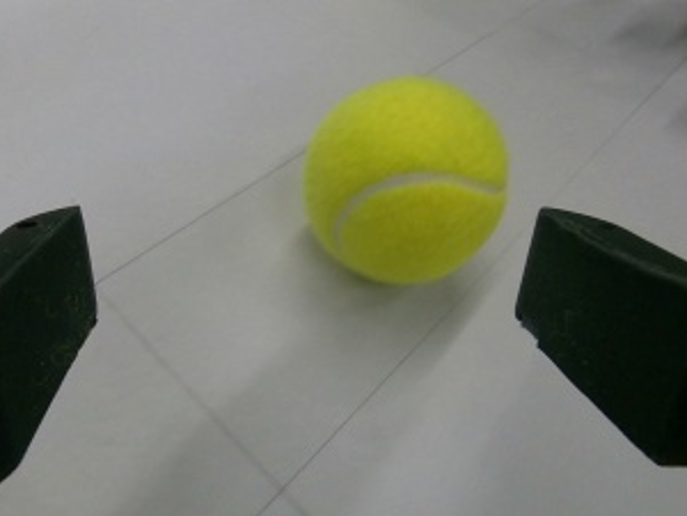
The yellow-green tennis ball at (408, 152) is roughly 5.9 cm across.
